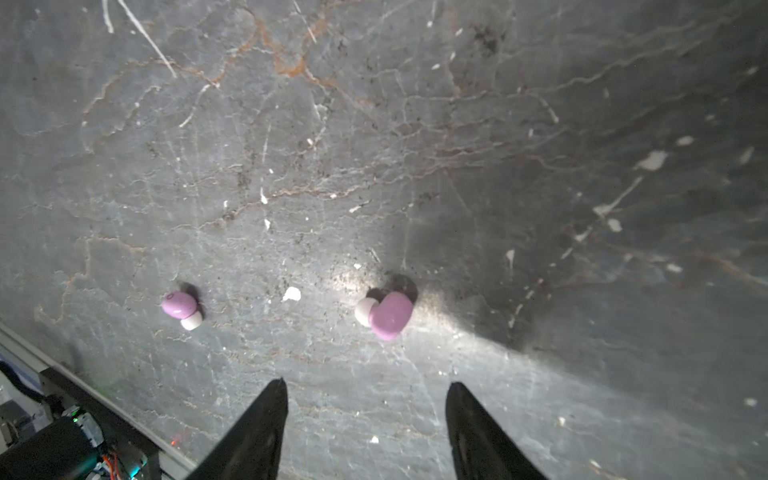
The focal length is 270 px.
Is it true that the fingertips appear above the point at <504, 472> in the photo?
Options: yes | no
yes
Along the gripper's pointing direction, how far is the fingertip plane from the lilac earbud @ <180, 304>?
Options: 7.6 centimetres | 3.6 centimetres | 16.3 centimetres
7.6 centimetres
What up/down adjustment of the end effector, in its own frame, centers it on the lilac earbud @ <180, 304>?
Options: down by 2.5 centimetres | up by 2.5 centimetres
down by 2.5 centimetres
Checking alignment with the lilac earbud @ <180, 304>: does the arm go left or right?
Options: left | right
left
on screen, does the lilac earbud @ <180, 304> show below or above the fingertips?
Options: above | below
above
